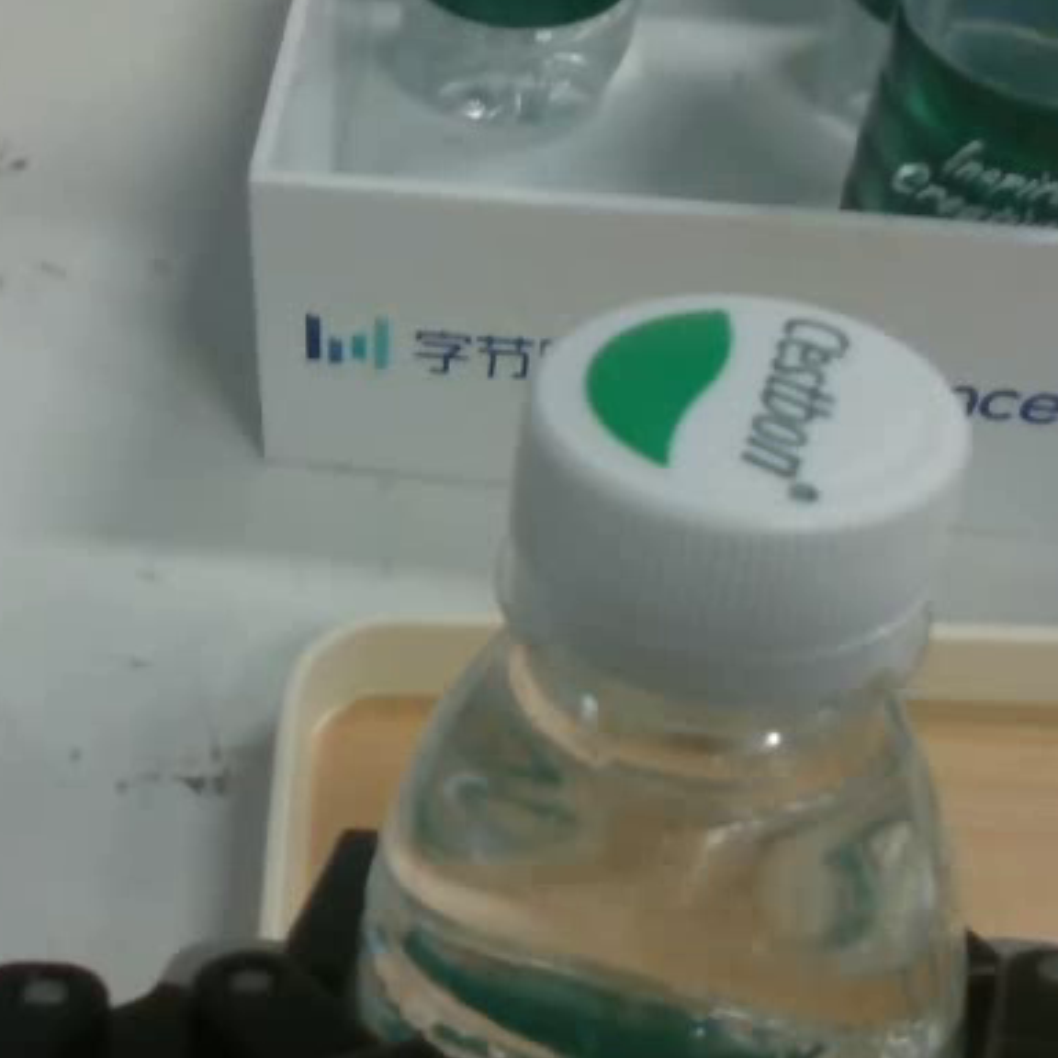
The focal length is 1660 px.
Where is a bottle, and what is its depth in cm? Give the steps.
Pixel: (516, 28)
Opposite edges: (400, 33), (629, 33)
Apparent span = 629 - 400 = 229 px
Real span ≈ 6.0 cm
Distance from the camera = focal length * real span / apparent span = 1660 * 6.0 / 229 = 43.5 cm
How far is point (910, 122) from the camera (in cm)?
31.7
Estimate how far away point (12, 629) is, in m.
0.35
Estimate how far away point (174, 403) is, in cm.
39.4
